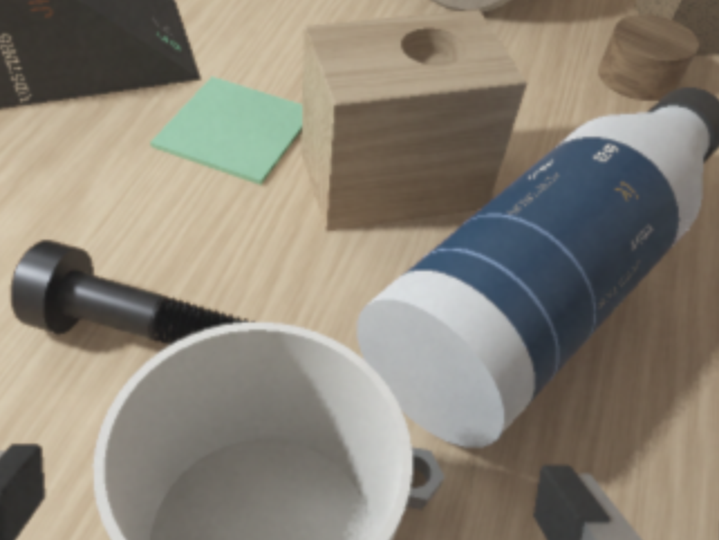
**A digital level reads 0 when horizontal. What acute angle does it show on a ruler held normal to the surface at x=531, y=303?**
approx. 61 deg

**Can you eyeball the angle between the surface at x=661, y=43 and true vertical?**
approx. 90 deg

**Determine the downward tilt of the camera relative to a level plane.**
approx. 49 deg

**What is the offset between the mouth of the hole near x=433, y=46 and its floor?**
approx. 0.01 metres

